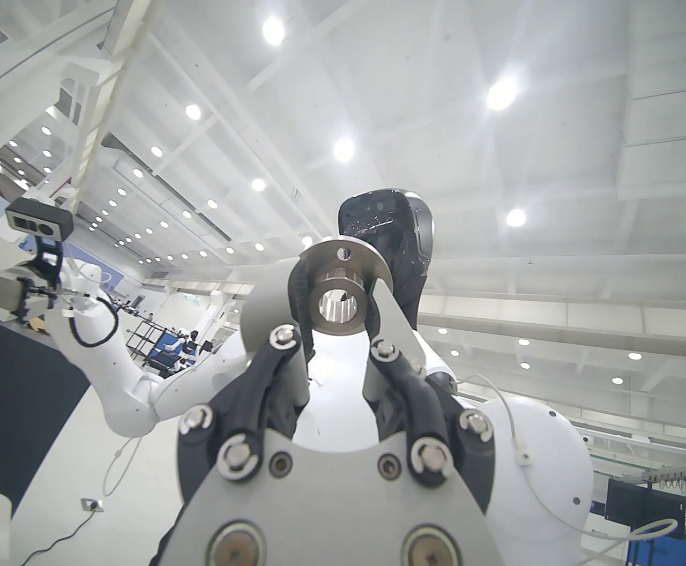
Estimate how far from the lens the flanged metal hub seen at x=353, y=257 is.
0.13 metres

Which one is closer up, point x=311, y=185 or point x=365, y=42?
point x=365, y=42

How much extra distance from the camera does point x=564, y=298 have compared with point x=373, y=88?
1.76 metres

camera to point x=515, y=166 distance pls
3.98 metres

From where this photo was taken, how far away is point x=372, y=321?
0.11 metres

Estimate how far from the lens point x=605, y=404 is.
5.55 metres

